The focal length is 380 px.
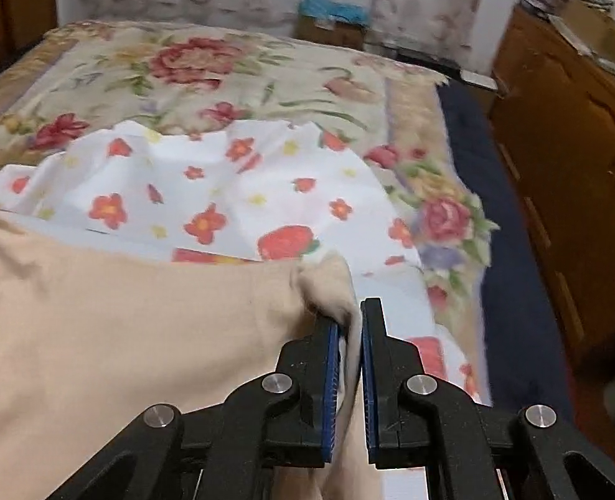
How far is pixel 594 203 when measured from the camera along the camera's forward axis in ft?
3.251

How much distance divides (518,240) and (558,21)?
1191mm

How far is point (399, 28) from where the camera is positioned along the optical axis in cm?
158.7

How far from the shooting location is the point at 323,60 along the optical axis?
1038 millimetres

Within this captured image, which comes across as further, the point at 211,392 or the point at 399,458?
the point at 211,392

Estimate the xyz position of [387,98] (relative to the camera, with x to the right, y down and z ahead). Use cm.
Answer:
(19.7, -38.3, 93.7)

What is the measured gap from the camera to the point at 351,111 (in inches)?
33.80

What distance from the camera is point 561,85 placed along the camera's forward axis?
3.774 ft

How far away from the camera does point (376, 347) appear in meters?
0.091

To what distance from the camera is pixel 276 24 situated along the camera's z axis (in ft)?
5.401

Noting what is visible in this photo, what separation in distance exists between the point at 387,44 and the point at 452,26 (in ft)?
1.078

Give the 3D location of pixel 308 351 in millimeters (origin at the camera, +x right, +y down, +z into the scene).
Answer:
(0, 24, 92)

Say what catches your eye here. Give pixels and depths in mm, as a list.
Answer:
- long brown wooden cabinet (603,187): 953 mm

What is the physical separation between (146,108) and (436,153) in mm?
638

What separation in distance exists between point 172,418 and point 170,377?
3.53 inches

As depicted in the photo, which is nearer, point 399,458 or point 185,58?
point 399,458

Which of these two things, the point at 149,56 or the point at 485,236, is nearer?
the point at 485,236

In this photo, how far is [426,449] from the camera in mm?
66
